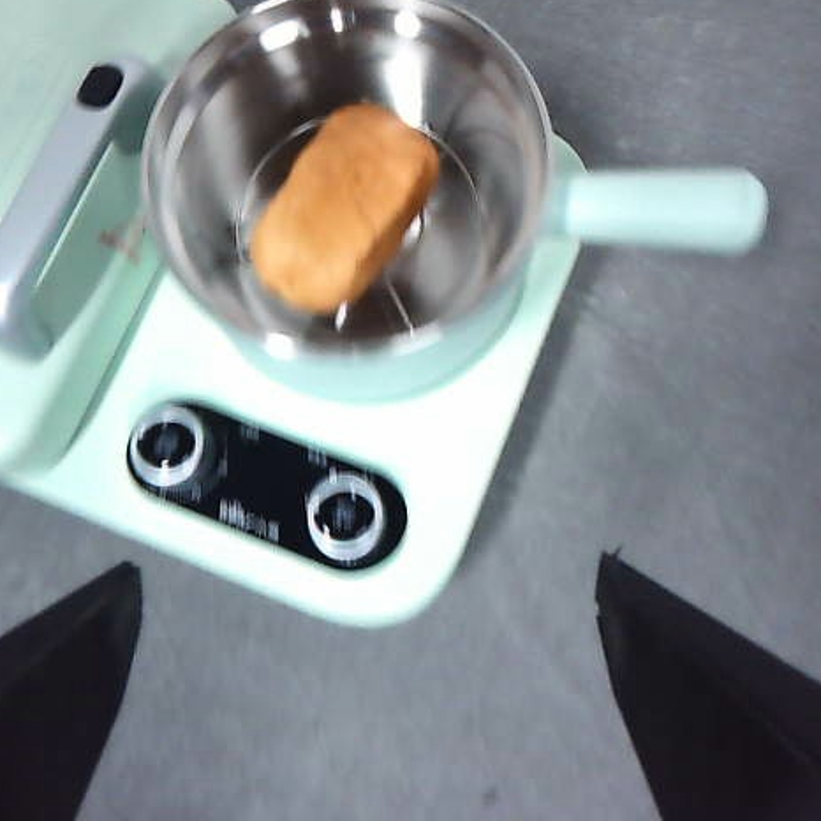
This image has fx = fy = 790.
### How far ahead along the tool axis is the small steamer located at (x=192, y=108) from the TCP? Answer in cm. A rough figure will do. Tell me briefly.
Approx. 22 centimeters.

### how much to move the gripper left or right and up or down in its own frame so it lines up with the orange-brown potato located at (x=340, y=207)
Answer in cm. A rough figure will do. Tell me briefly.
Move 1 centimeter to the left and 3 centimeters up.

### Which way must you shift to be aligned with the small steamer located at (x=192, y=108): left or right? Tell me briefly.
Easy: left.

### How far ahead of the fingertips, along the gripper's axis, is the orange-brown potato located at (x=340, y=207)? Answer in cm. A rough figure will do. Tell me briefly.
Around 20 centimeters to go.

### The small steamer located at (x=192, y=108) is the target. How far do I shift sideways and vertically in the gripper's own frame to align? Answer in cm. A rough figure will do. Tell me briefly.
Move 7 centimeters left and 6 centimeters up.

